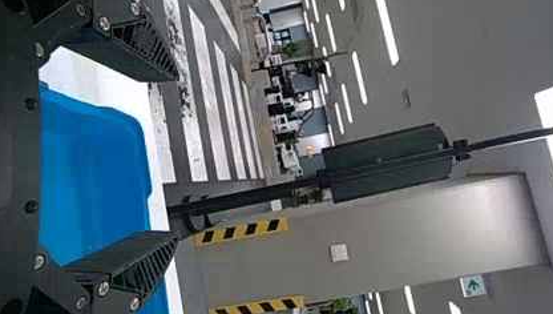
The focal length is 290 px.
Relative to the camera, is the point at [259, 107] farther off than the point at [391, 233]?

Yep

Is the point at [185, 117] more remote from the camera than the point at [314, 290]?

Yep

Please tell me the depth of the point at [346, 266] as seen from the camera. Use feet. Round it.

8 ft

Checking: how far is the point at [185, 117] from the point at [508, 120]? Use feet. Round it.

9 ft

